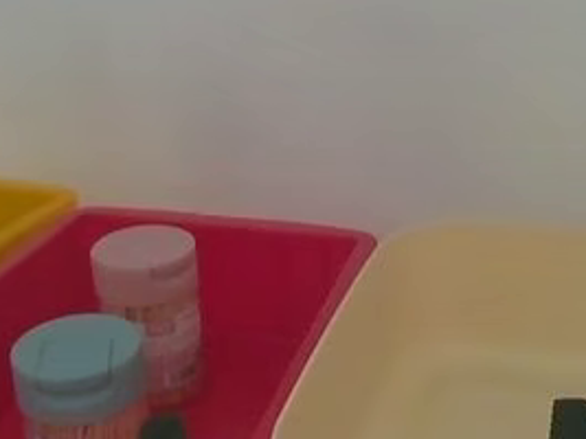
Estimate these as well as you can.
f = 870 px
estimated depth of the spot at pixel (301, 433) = 31.4 centimeters.
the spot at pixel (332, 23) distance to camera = 48.9 centimeters.
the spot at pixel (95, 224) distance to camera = 49.4 centimeters.
